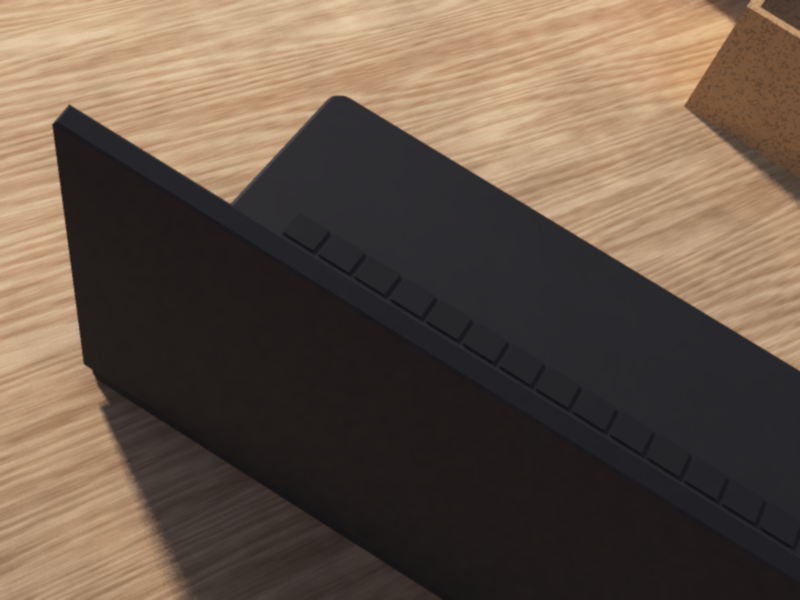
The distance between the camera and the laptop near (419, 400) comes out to 43.5 centimeters.
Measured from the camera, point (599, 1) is 87.7 centimeters away.
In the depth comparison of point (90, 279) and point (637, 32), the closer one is point (90, 279).
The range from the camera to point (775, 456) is 67.6 centimeters.
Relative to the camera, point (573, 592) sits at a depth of 49.8 centimeters.
